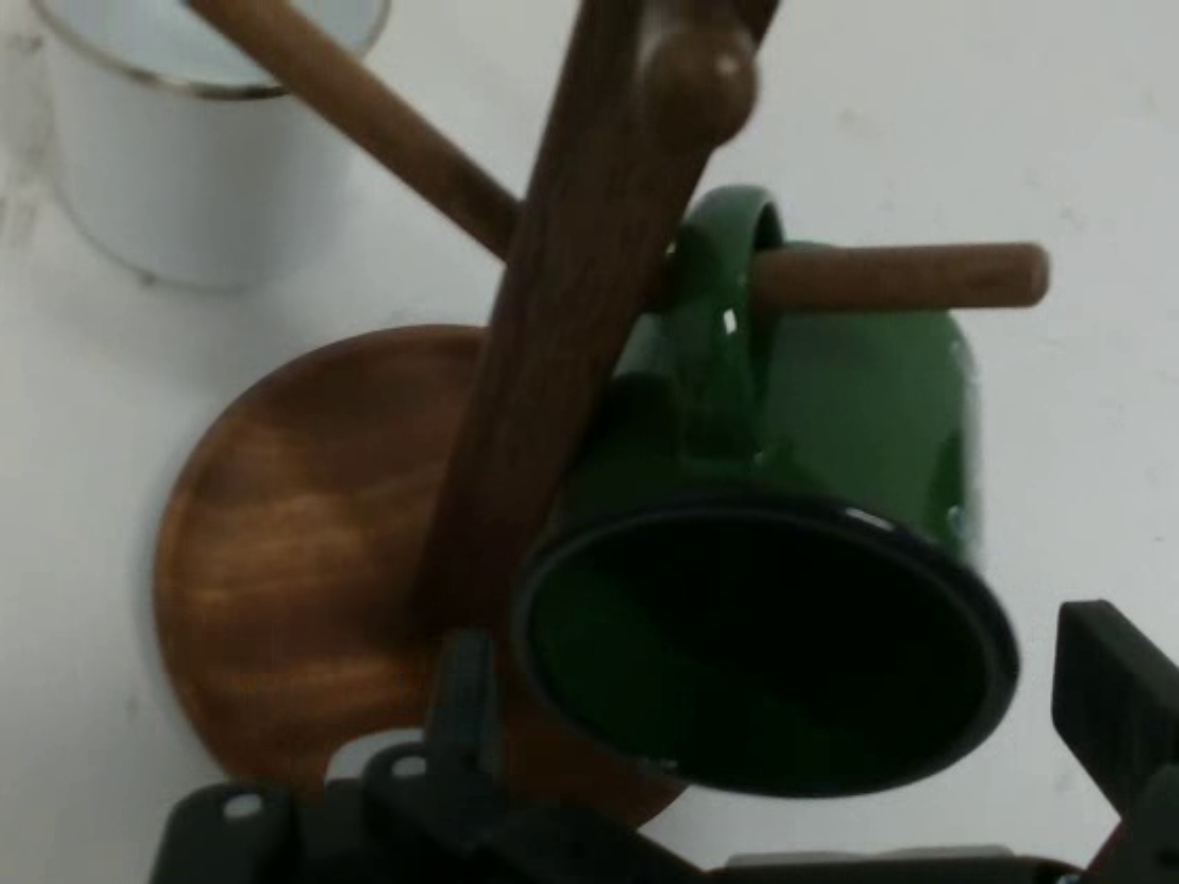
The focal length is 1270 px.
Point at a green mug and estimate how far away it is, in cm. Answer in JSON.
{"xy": [754, 605], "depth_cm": 27.4}
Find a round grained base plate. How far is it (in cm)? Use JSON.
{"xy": [295, 525], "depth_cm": 29.8}
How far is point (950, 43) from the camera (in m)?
0.461
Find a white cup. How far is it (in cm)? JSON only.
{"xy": [196, 169], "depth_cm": 29.2}
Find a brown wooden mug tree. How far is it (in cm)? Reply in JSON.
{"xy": [356, 514], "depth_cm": 30.3}
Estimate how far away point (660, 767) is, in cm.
25.5
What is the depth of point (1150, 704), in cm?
15.5
